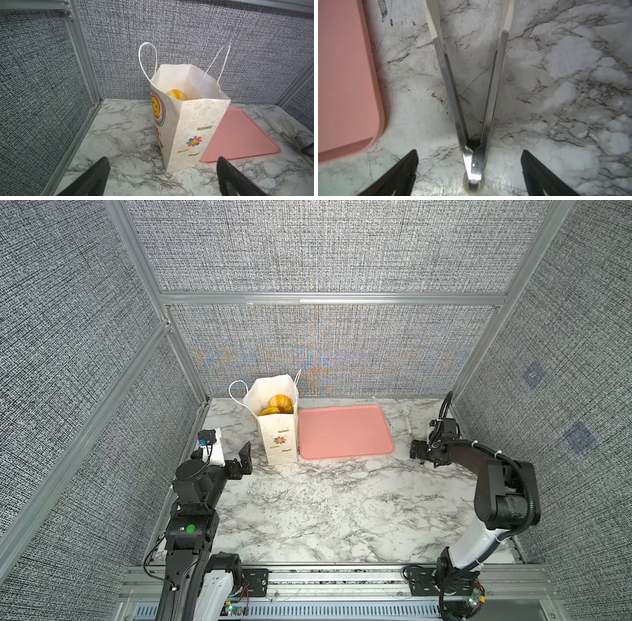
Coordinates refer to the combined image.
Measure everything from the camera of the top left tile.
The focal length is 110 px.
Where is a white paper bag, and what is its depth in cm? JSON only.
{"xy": [195, 128], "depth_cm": 25.8}
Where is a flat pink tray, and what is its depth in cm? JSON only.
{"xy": [238, 135], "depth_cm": 50.4}
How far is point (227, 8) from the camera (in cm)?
45.5
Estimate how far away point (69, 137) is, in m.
0.451
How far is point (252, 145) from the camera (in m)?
0.474
